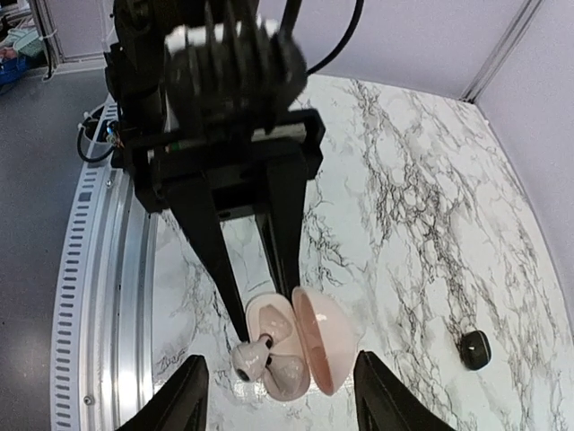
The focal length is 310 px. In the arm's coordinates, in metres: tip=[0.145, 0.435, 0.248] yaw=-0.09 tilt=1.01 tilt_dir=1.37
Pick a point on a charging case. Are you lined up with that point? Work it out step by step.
Charging case: pixel (321, 338)
Going straight down, the gripper lands at: (273, 372)
Error right in the image ≈ 0.016 m
Error up in the image ≈ 0.011 m
Image right, in the arm's axes = (cos(yaw), sin(yaw)) = (cos(-0.09), sin(-0.09)) = (0.996, -0.090)
Image up, in the arm's axes = (-sin(yaw), cos(yaw)) = (0.090, 0.996)
Move = error right × image right + error up × image up = 0.016 × (0.996, -0.090) + 0.011 × (0.090, 0.996) = (0.017, 0.010) m
New position = tip + move = (0.145, 0.435) + (0.017, 0.010) = (0.162, 0.445) m
Distance to move = √(0.017² + 0.010²) = 0.01972 m
Lined up (within 0.02 m)? 0.01972 < 0.02, so yes
